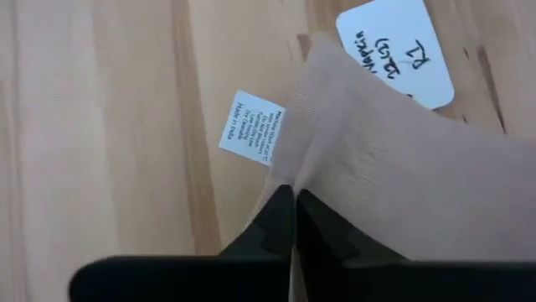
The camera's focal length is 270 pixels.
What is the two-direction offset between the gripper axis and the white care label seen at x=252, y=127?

left by 0.7in and up by 1.1in

